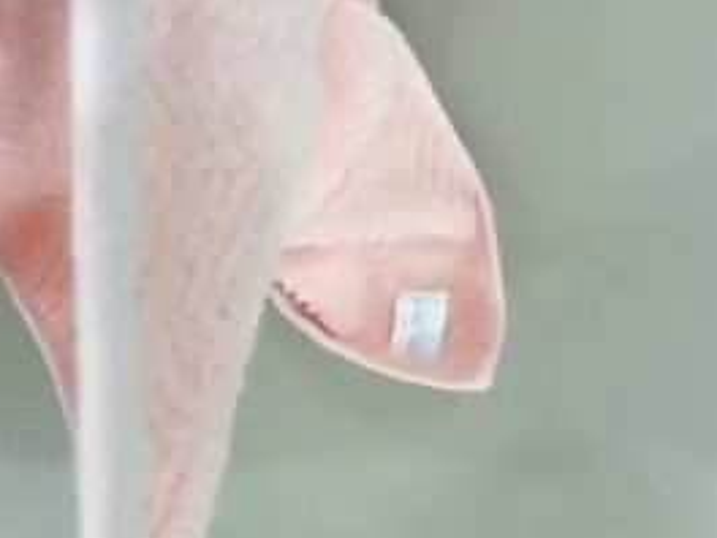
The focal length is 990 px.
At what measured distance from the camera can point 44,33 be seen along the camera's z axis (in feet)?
1.35

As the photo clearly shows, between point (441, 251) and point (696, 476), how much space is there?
18.3cm

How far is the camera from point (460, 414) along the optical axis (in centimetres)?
50.5

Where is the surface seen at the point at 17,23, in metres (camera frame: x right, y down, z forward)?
(-0.149, -0.113, 0.415)

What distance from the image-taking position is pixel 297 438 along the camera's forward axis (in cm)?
51.8

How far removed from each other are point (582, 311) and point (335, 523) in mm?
175

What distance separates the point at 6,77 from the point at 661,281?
0.33 meters

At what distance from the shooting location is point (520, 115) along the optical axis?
0.47 meters

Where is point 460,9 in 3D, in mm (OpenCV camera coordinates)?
(52, -126, 469)

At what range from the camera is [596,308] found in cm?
48.9

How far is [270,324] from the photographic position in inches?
19.94

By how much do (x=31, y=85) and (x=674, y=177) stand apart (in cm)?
30.7

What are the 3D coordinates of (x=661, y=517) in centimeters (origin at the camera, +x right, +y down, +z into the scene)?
(16.6, 12.9, 50.4)

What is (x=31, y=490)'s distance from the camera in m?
0.54

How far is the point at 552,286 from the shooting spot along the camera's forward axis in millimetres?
489

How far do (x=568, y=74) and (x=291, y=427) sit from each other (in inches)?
9.08

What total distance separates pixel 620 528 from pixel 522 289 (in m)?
0.14

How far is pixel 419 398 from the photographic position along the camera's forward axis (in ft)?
1.66
